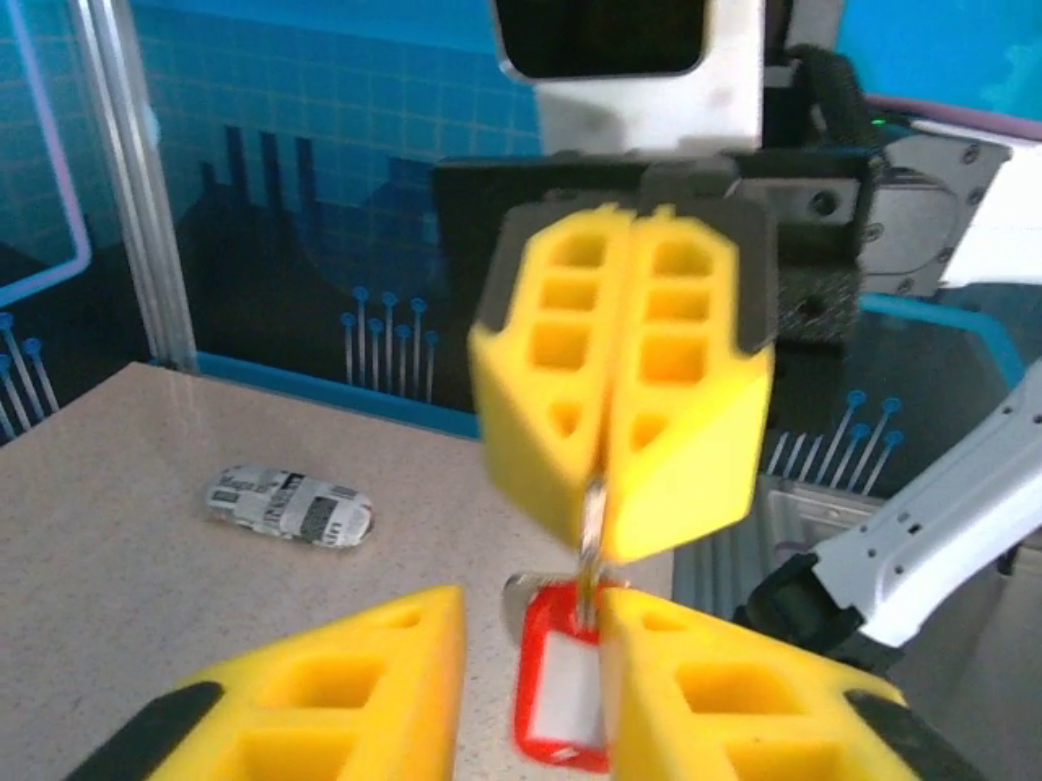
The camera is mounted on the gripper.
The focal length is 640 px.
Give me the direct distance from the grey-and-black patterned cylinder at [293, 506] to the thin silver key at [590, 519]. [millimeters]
~548 millimeters
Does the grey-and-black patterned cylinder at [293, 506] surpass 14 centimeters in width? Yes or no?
no
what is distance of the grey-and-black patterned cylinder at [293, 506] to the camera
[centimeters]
~58.4 centimeters
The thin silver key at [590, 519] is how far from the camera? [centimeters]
~9.0 centimeters
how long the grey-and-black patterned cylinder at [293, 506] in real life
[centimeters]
~15.8 centimeters
